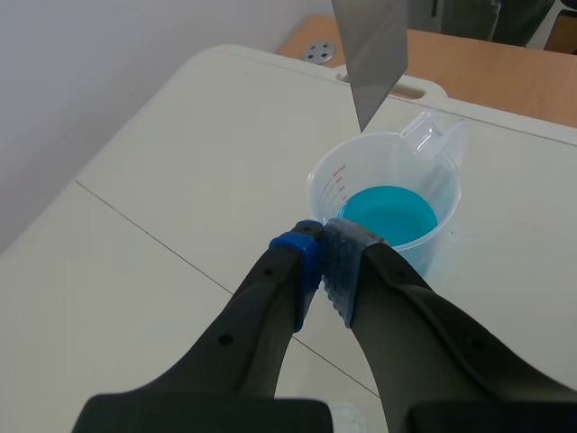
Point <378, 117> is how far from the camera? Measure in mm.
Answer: 357 millimeters
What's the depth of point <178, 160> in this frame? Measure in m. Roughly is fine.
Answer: 0.41 meters
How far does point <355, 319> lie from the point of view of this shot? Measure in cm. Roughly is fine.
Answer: 10 centimeters
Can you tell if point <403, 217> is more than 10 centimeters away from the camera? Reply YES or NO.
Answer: YES
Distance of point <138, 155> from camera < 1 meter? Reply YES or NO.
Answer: YES
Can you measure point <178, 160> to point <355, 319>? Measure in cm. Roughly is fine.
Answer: 36 centimeters
